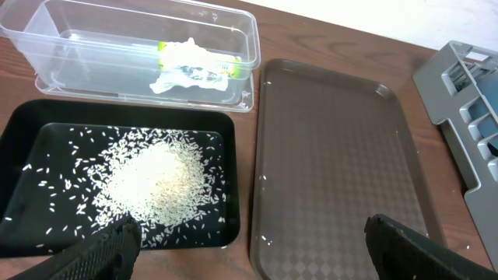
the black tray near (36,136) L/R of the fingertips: left
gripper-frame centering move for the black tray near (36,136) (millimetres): left: 285, down: 69
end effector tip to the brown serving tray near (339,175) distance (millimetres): 347
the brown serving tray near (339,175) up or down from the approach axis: down
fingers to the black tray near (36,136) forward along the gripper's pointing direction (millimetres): 229
